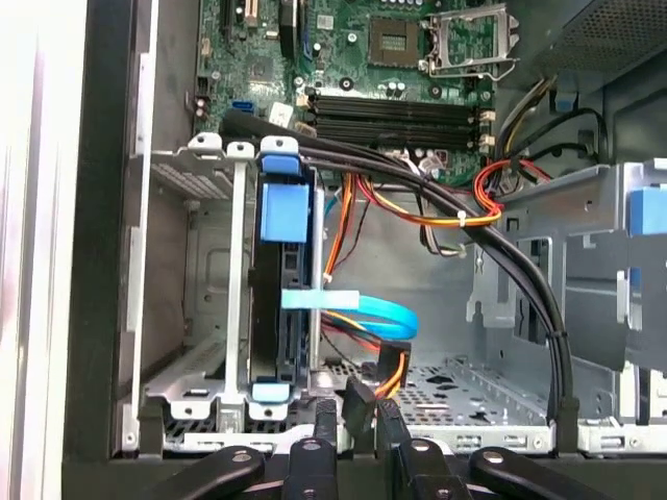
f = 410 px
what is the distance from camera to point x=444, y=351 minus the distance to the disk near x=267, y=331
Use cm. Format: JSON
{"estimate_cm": 16.2}
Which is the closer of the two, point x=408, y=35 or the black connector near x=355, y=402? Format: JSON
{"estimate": "black connector near x=355, y=402"}
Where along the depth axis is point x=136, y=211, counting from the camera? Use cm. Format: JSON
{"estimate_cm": 17.7}
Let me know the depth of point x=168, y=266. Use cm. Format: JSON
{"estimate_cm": 28.7}
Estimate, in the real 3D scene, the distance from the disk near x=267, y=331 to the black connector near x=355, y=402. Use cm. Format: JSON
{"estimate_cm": 5.3}
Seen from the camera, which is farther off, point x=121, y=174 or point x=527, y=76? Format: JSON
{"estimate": "point x=527, y=76"}
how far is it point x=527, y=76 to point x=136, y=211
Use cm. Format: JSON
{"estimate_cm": 32.1}
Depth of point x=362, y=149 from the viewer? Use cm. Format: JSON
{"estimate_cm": 27.7}
